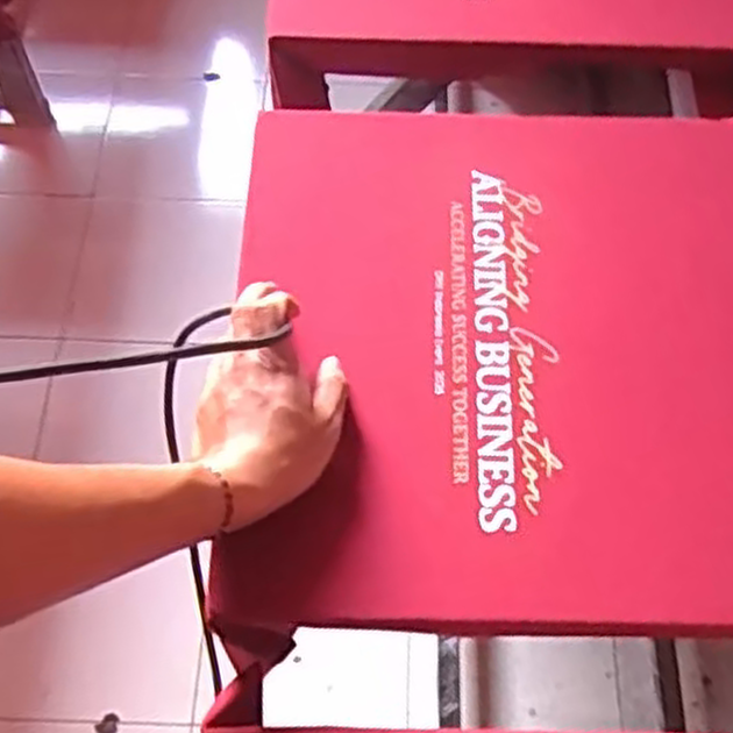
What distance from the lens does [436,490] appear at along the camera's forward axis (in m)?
0.600

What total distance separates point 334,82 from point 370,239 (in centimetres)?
20.7

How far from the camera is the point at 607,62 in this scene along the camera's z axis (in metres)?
0.836

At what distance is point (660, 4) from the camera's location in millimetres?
841

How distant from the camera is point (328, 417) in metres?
0.590

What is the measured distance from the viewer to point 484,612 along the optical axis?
56.8 centimetres

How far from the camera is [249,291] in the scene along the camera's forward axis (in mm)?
621

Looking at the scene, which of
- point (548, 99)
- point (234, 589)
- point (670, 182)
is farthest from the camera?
point (548, 99)

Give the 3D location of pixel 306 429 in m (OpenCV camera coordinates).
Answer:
(-0.037, 0.039, 0.572)

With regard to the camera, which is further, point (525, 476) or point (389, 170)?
point (389, 170)

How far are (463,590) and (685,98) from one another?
0.541m

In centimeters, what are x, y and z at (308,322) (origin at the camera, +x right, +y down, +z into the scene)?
(-4.1, -3.1, 65.8)

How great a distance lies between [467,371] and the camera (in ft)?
2.089

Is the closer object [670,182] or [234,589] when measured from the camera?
[234,589]

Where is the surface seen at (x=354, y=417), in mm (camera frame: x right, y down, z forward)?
(-8, 34, 631)

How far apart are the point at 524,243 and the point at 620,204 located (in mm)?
85

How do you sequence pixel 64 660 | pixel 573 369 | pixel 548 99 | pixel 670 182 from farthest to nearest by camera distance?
pixel 64 660
pixel 548 99
pixel 670 182
pixel 573 369

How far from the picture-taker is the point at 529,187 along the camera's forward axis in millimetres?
713

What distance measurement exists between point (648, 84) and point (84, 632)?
1135 millimetres

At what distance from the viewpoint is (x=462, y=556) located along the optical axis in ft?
1.896

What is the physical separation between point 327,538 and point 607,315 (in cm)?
25.7

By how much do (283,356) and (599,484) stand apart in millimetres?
222

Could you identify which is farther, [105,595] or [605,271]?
[105,595]
